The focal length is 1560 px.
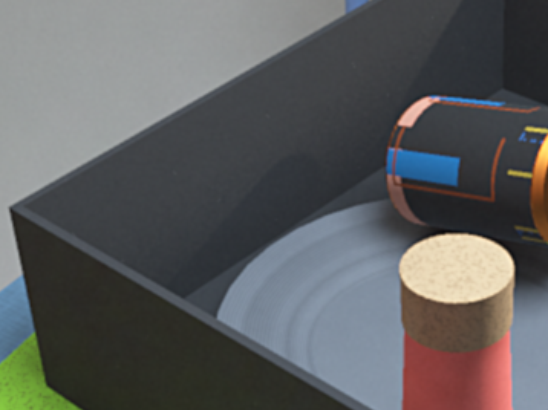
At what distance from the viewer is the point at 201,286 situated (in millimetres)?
907

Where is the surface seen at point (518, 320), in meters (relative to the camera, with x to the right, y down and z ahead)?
(0.133, 0.063, 0.856)

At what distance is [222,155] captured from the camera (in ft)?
2.882

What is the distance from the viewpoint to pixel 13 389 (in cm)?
84.8

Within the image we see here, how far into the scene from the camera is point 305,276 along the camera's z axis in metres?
0.891

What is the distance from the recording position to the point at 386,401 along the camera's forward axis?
809mm

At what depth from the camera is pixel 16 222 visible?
0.782 meters

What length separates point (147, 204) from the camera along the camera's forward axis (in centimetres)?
84.8

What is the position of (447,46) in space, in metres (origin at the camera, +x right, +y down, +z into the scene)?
(0.110, -0.100, 1.000)

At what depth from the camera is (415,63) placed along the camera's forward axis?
0.981 metres

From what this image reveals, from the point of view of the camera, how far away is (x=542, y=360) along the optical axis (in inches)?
32.58

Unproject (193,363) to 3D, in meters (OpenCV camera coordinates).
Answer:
(-0.037, 0.073, 0.718)
